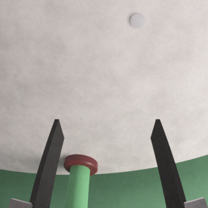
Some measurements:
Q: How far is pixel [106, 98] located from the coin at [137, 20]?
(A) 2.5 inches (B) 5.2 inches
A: B
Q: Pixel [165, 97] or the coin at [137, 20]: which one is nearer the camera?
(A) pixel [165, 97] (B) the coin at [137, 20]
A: B
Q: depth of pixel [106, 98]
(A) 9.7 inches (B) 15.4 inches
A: A
